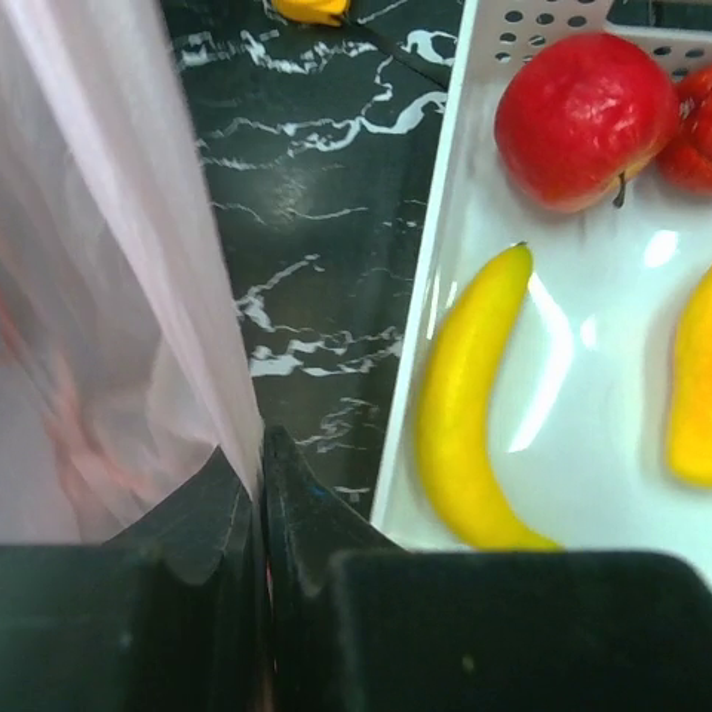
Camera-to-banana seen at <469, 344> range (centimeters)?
~31.6 centimetres
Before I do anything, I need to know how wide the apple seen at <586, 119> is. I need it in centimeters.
~7.3 centimetres
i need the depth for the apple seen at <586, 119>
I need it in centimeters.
~28.4 centimetres
